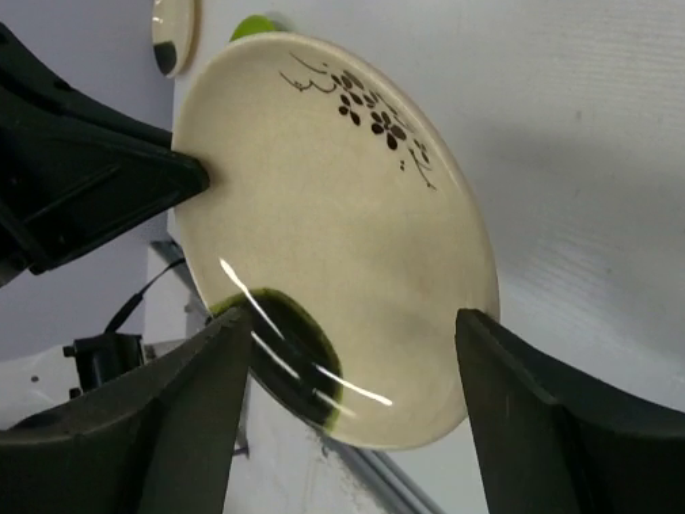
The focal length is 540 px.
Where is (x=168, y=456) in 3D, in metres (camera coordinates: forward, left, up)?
(0.089, 0.028, -0.033)

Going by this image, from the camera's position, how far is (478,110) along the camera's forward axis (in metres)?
0.31

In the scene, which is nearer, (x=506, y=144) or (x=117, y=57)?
(x=506, y=144)

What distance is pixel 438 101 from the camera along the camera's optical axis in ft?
1.09

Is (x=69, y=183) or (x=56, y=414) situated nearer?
(x=56, y=414)

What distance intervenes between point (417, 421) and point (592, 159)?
0.521 feet

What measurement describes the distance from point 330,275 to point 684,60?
0.573 ft

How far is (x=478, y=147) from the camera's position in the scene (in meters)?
0.31

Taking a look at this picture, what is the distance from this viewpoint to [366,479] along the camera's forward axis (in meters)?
0.42

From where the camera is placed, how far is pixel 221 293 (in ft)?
0.77

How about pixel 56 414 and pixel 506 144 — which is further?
pixel 506 144

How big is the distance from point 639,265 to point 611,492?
0.674ft

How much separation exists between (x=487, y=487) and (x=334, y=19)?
387mm

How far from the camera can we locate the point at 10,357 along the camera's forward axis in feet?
2.69

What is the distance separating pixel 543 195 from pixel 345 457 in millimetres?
281

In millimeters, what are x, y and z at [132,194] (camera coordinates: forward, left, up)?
(217, 85, 25)

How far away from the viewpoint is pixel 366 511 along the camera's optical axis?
422mm

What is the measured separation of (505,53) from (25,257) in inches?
10.09

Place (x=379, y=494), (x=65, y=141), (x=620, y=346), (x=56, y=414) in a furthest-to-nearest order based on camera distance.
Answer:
(x=379, y=494), (x=620, y=346), (x=65, y=141), (x=56, y=414)

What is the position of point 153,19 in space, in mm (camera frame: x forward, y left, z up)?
(746, 266, 335)

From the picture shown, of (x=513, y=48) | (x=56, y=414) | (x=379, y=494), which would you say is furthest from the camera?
(x=379, y=494)

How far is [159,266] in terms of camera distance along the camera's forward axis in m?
0.83

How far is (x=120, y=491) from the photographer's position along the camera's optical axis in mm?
72
